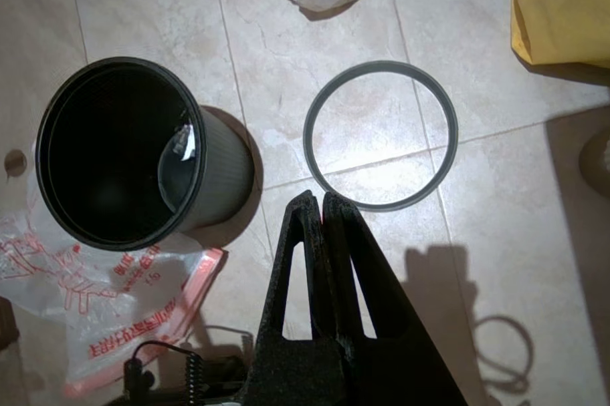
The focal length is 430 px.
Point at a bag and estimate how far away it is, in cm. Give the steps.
Position in the image: (124, 296)
Endpoints: (27, 203), (160, 339)
Size in pixels = sqrt((160 - 27)^2 + (339 - 203)^2) = 190 px
Physical size ≈ 35.1 cm
Depth = focal length * physical size / size in pixels = 430 * 35.1 / 190 = 79.4 cm
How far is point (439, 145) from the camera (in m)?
0.714
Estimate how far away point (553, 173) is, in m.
0.672
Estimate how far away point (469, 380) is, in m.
0.709
